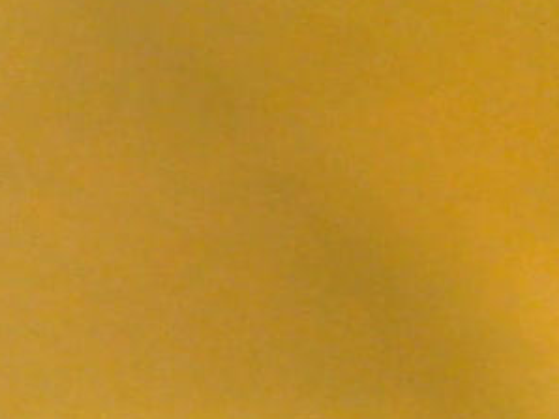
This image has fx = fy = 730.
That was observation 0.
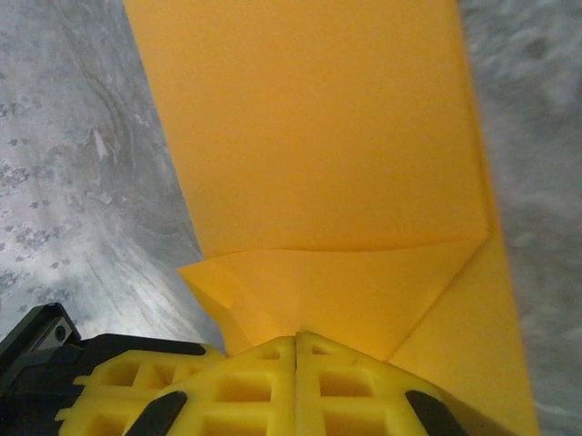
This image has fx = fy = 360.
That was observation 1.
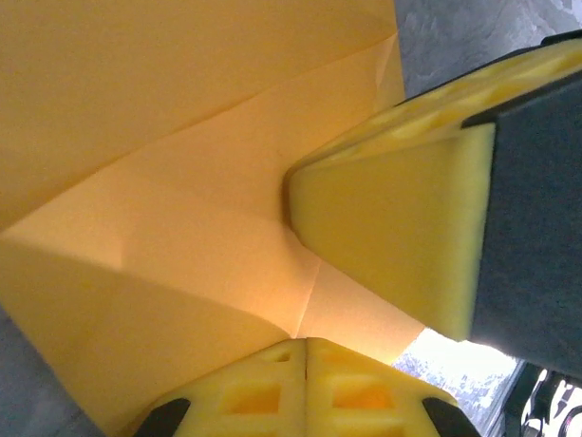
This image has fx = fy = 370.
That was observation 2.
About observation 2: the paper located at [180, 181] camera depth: 0.064 meters.
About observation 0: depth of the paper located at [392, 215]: 0.134 meters.
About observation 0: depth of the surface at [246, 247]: 0.145 meters.
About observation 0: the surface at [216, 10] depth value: 0.137 meters.
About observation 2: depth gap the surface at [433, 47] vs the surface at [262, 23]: 0.038 meters.
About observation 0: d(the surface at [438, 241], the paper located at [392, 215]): 0.009 meters.
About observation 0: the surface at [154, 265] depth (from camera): 0.153 meters.
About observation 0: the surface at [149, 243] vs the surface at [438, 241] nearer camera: The surface at [438, 241].
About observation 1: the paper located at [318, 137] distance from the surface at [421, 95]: 0.023 meters.
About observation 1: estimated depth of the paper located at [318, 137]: 0.070 meters.
